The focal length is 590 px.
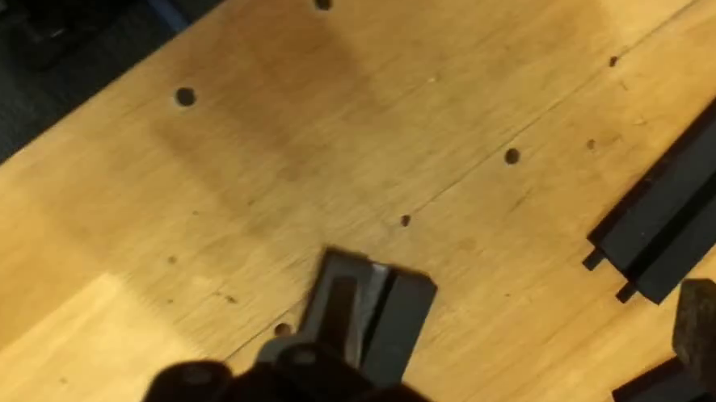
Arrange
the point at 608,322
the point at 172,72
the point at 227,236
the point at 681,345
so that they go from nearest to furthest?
1. the point at 681,345
2. the point at 172,72
3. the point at 227,236
4. the point at 608,322

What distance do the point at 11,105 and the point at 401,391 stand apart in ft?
3.557

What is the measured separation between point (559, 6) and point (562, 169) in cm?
9.0

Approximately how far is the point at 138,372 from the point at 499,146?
0.230 metres

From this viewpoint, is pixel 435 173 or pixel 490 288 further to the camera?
pixel 490 288

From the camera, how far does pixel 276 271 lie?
1.059 ft

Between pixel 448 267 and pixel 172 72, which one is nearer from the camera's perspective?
pixel 172 72

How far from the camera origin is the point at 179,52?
290 mm

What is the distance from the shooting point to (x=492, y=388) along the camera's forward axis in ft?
1.191

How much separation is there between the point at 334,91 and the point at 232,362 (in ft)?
0.519

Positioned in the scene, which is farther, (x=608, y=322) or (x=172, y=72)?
(x=608, y=322)

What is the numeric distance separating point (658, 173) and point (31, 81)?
3.206 ft

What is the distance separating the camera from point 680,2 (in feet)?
1.064

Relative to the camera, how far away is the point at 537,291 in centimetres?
35.2

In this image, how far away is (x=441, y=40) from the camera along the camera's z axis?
308mm

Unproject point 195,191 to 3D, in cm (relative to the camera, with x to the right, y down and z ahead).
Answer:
(-8.1, -0.5, 30.6)

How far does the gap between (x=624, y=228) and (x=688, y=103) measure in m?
0.084

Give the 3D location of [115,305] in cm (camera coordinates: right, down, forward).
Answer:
(-12.3, 5.4, 31.3)

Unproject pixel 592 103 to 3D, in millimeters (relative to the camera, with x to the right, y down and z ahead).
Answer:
(134, -56, 329)

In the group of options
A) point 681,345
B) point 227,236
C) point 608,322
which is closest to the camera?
point 681,345

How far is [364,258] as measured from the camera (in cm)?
32.5

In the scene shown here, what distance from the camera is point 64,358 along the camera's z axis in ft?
1.036

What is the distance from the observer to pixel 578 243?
34.9 cm
